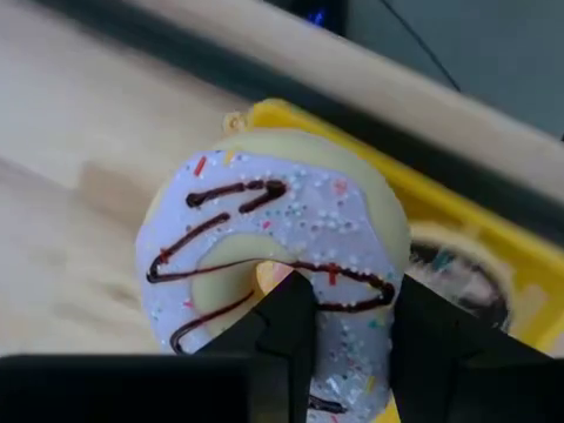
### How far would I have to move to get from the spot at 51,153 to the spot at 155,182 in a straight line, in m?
Approx. 0.069 m

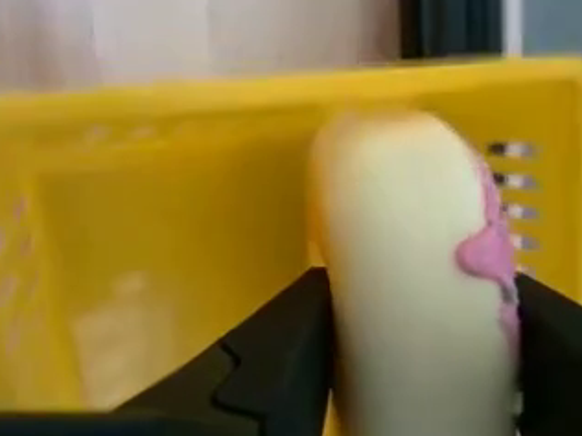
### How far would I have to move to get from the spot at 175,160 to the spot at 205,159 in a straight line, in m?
Approx. 0.007 m

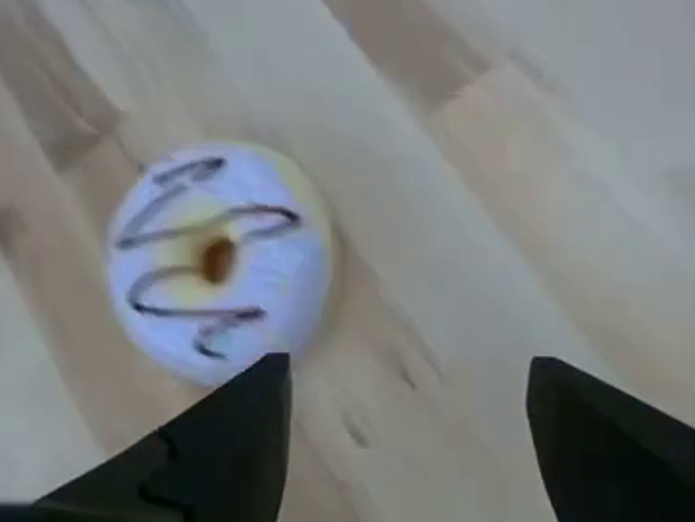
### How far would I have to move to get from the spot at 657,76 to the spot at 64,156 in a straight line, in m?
Approx. 0.231 m

